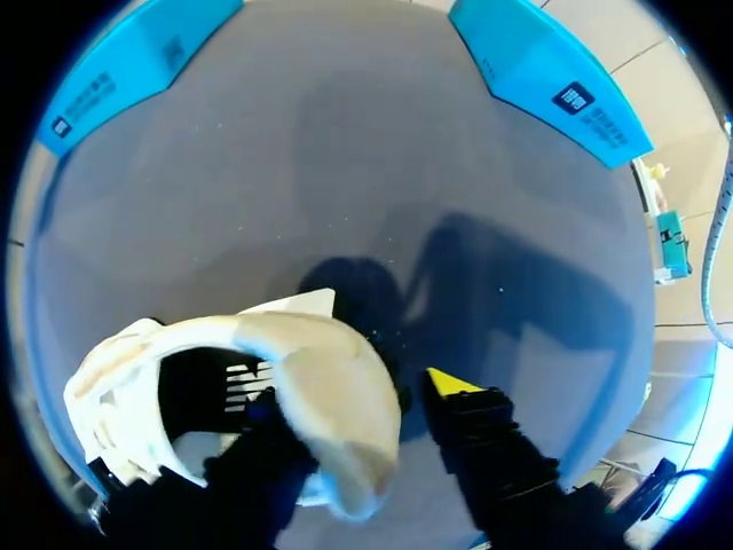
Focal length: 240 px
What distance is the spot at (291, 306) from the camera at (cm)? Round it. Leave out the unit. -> 14
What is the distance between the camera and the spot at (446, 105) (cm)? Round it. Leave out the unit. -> 20
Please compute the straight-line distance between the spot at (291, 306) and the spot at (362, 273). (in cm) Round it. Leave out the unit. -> 5
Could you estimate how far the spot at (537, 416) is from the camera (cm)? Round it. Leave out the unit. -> 20
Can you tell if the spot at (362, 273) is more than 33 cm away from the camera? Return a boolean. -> False
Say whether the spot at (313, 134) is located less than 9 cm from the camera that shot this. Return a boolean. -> False
